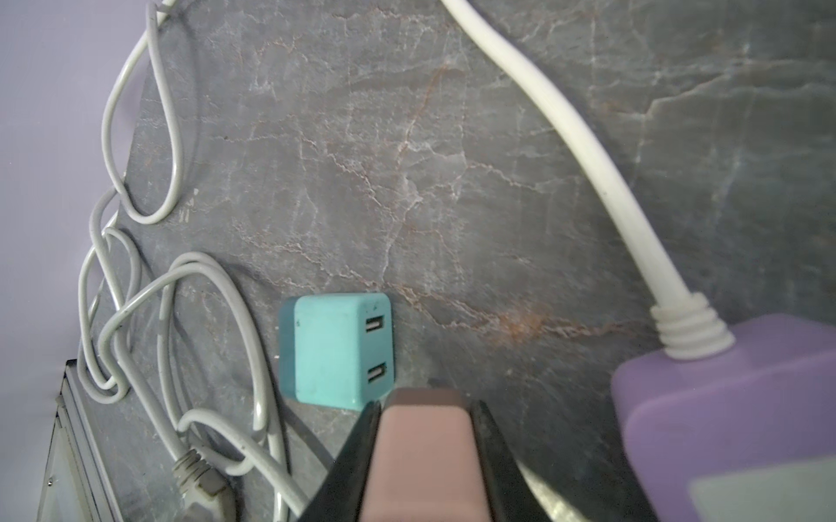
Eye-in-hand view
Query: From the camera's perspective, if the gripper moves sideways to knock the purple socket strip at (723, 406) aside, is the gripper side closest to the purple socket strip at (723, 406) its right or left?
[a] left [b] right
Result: b
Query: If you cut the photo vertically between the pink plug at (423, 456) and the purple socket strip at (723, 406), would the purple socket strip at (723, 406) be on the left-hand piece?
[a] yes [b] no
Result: b
